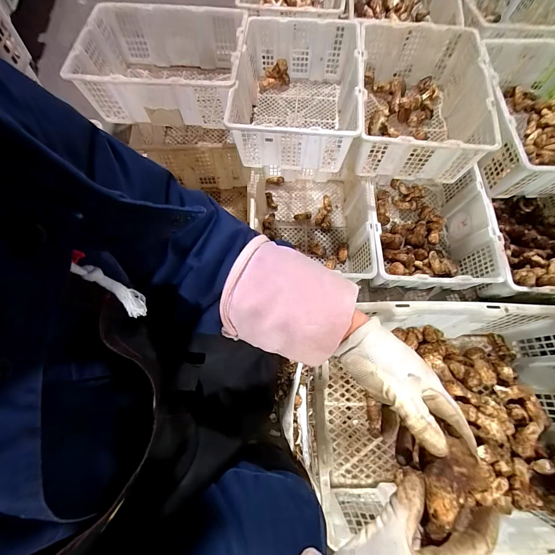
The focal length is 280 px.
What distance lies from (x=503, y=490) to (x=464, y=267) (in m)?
0.639

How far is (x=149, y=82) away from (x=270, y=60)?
16.86 inches

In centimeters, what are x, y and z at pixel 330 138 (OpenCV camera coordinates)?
(13.7, -35.7, 72.9)

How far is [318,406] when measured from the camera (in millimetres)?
452

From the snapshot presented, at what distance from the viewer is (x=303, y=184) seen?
1.062m

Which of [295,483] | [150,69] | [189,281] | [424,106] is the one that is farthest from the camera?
[150,69]

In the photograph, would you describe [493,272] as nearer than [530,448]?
No

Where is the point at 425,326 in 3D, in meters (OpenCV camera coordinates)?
(0.311, 0.103, 0.593)

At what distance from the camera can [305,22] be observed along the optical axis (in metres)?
0.874

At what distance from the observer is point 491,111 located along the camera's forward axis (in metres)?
0.741

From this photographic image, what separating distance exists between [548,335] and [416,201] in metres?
0.601

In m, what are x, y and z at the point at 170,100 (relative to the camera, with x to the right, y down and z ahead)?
(-0.313, -0.517, 0.828)

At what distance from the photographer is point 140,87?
79.6cm

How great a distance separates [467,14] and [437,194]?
59.5 centimetres

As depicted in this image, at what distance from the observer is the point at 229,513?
33.1cm

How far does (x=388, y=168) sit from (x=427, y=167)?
104 mm

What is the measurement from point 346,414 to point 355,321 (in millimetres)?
379

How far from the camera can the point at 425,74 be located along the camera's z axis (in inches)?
38.78

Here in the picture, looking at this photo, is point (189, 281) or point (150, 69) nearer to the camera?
point (189, 281)

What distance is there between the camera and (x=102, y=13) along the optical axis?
936 millimetres

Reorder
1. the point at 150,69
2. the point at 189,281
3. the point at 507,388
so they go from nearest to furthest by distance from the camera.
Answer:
the point at 189,281
the point at 507,388
the point at 150,69

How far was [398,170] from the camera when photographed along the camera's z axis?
83.4 cm
